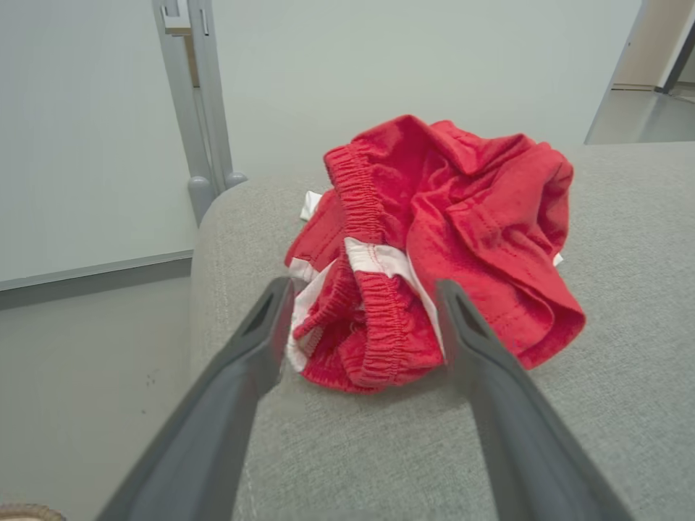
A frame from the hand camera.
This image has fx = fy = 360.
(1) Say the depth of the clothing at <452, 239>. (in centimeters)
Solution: 18.7
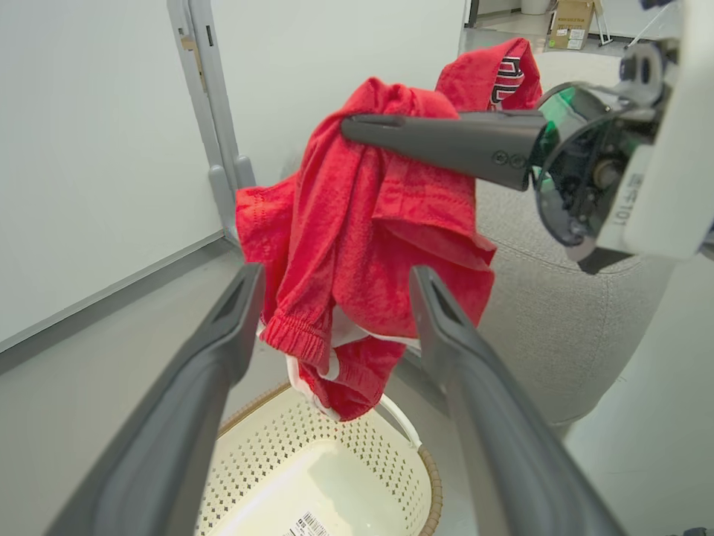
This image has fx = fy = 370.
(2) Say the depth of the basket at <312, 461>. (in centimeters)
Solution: 53.1
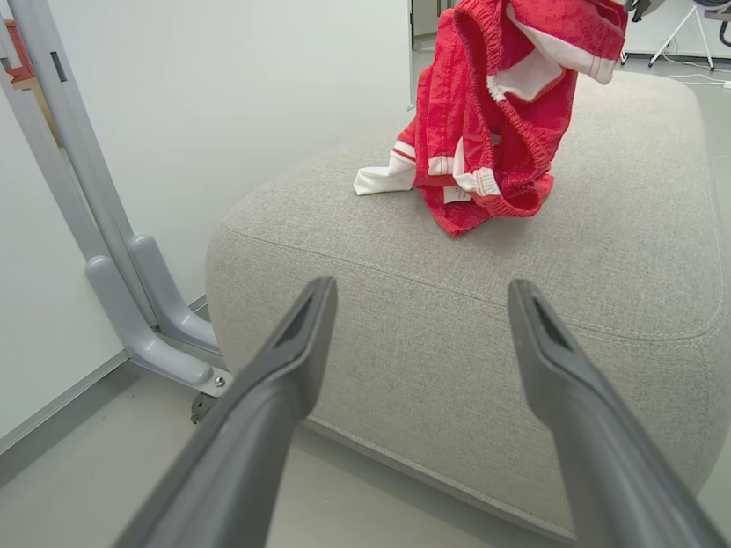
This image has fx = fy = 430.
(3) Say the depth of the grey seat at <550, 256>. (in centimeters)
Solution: 35.2
